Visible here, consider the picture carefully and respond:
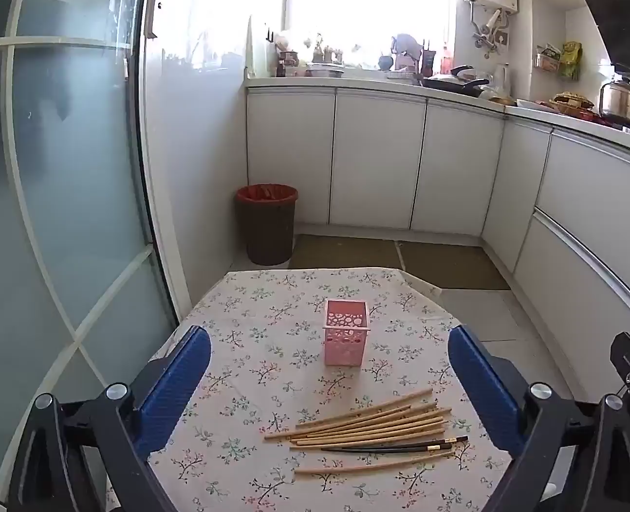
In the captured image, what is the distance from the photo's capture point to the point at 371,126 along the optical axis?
3.987 feet

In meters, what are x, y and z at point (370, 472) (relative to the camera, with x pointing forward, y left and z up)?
(0.339, -0.074, -0.309)

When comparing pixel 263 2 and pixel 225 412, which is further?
pixel 263 2

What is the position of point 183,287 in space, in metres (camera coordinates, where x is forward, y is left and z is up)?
(0.648, 0.304, -0.074)

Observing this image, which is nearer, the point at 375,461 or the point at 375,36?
the point at 375,461

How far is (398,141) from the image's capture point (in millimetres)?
1235

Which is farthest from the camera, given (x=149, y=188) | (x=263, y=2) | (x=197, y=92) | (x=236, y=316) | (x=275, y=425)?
(x=263, y=2)

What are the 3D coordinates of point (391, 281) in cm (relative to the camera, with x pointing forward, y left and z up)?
(73.7, -19.1, -6.5)

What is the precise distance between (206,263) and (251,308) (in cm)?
45.9

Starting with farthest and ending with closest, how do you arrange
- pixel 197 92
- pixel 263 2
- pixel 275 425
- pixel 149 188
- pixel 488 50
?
pixel 488 50 → pixel 263 2 → pixel 197 92 → pixel 149 188 → pixel 275 425

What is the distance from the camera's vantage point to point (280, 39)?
145.1cm

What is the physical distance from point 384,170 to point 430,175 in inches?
8.74

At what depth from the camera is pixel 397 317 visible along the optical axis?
0.642 m

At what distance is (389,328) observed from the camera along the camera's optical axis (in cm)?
61.2

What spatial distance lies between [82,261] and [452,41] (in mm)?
2060

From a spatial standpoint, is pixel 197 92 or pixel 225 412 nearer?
pixel 225 412

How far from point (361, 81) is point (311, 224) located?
0.734 m

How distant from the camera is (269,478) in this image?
331mm

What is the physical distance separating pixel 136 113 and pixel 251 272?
486 mm

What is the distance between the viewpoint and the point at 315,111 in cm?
120.7

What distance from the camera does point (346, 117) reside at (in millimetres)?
1207

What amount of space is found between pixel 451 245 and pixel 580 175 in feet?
2.886

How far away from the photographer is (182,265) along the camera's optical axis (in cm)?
86.1
